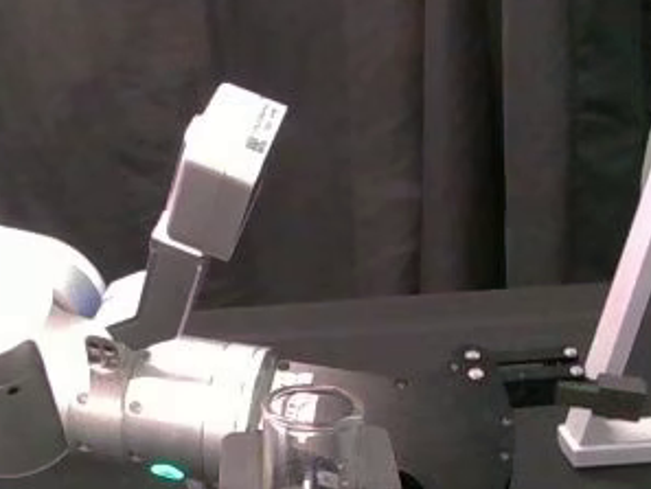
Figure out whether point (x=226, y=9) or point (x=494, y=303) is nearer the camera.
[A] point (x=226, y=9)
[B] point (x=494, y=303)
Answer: B
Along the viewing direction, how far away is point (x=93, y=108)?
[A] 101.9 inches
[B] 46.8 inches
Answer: B
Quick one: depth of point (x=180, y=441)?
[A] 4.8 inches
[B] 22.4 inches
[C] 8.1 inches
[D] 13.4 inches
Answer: D
